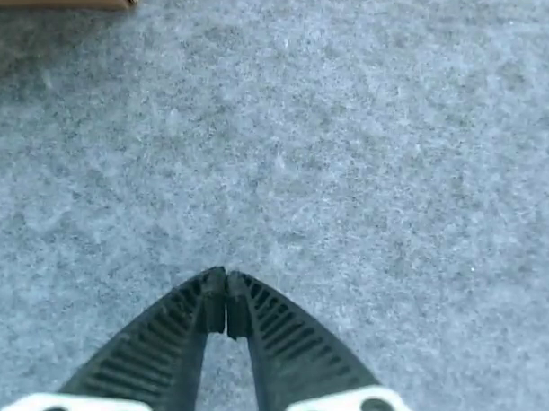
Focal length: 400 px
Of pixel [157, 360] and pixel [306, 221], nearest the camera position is pixel [157, 360].
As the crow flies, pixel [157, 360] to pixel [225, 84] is ten centimetres.
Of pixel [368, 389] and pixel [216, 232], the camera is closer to pixel [368, 389].
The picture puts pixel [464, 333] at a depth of fourteen centimetres.
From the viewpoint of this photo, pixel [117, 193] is fifteen centimetres away.
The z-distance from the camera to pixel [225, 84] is sixteen centimetres.
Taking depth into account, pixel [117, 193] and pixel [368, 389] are eleven centimetres apart.
